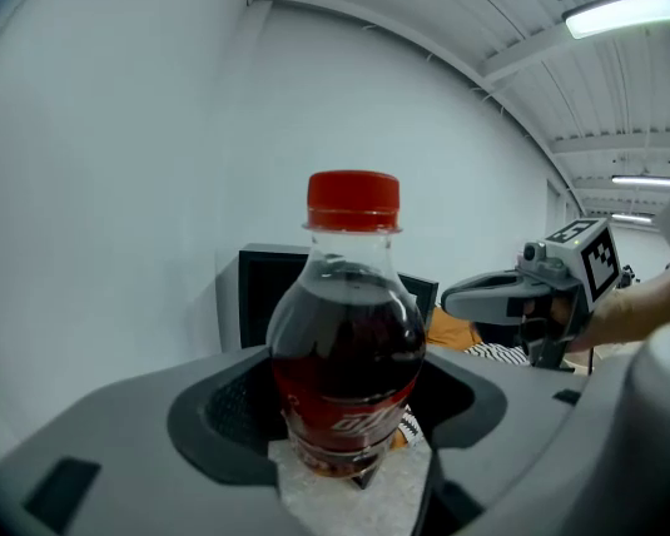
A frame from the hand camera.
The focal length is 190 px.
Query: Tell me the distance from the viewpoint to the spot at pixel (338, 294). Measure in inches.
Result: 3
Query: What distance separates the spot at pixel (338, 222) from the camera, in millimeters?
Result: 78
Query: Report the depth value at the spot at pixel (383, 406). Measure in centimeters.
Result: 8
